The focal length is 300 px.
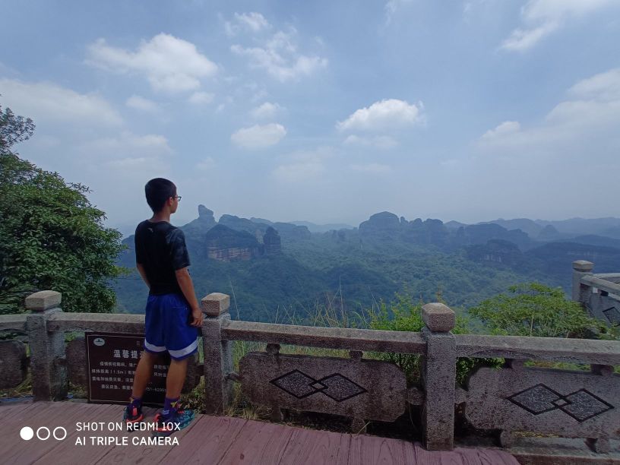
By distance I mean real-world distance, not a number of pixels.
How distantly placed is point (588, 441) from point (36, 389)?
15.2ft

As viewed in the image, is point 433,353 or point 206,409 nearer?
point 433,353

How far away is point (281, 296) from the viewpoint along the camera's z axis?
55.2m

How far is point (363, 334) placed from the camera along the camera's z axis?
93.7 inches

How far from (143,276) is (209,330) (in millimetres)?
698

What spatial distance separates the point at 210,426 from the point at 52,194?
5.92m

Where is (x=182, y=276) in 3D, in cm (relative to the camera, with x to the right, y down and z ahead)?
(-93, 32, 222)

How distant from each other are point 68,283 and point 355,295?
161 ft

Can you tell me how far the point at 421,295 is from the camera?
3.98 metres

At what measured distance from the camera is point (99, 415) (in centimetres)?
262

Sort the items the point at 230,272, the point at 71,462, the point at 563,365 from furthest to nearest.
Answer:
the point at 230,272
the point at 563,365
the point at 71,462

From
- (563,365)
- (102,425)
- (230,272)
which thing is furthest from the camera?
(230,272)

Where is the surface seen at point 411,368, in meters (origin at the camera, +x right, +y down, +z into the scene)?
(0.94, 1.25, 2.81)

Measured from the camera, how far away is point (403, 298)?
3479 mm

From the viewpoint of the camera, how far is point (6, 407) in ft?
9.00

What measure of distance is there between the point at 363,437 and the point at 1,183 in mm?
6743

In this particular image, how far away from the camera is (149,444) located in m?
2.28

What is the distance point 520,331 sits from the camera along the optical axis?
16.2ft

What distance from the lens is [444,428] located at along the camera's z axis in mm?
2260

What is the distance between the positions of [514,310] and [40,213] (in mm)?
8626

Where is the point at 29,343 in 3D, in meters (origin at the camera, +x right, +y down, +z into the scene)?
(-2.59, 1.02, 2.81)

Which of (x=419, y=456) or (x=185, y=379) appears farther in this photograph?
(x=185, y=379)

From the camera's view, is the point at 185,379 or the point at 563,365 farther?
the point at 563,365
